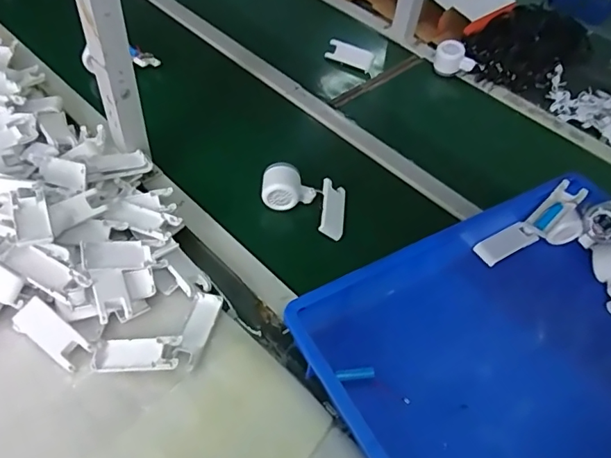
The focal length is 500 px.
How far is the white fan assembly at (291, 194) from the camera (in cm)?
77.1
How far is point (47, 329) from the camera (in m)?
0.599
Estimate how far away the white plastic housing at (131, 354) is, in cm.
59.8
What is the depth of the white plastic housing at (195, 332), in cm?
62.6
